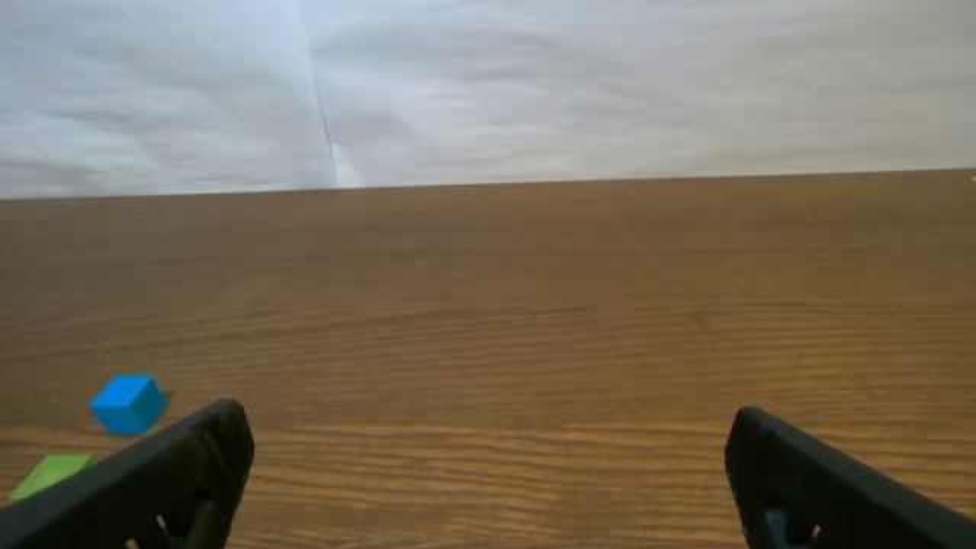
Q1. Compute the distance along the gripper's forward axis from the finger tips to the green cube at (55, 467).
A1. 11.0 centimetres

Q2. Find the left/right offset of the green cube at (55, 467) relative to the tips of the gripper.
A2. Left 23.4 centimetres

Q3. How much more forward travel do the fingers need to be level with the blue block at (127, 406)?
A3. 15.7 centimetres

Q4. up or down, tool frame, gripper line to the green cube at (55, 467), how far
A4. Down 14.2 centimetres

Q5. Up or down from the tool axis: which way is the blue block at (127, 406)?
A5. Down

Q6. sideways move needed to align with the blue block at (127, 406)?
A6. Left 22.6 centimetres

